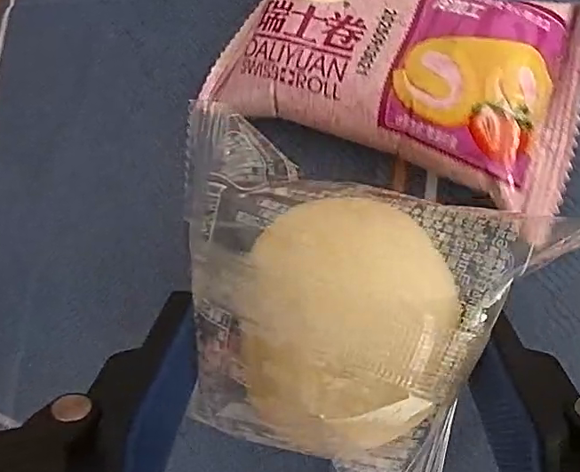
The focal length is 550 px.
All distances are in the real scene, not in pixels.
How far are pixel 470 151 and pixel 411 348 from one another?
0.049m

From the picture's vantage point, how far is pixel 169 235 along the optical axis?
0.568 feet

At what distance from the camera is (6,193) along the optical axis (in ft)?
0.666

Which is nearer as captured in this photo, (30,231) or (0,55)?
(30,231)

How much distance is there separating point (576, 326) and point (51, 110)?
20.2 cm

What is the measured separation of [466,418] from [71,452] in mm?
100

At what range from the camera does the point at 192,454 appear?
0.509 feet

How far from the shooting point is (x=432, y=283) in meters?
0.104

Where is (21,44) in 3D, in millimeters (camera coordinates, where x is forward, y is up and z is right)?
(221, 85, -127)

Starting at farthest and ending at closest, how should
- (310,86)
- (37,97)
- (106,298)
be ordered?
(37,97)
(106,298)
(310,86)

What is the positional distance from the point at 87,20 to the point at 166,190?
0.308 feet

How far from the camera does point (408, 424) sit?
10.9 cm

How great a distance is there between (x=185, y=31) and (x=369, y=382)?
144mm

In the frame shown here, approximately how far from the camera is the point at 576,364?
0.415 ft

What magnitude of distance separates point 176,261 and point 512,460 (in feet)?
0.389

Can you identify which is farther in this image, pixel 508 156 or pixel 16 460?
pixel 508 156

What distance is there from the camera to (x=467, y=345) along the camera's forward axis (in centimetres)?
10.3

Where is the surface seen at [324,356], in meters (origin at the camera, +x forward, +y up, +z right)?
(0.107, -0.024, 0.007)

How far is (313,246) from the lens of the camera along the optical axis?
0.105 m

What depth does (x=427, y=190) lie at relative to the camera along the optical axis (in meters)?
0.150

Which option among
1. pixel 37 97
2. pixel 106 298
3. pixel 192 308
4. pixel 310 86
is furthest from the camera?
pixel 37 97

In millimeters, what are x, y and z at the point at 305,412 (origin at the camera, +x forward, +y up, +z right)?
(112, -38, 3)
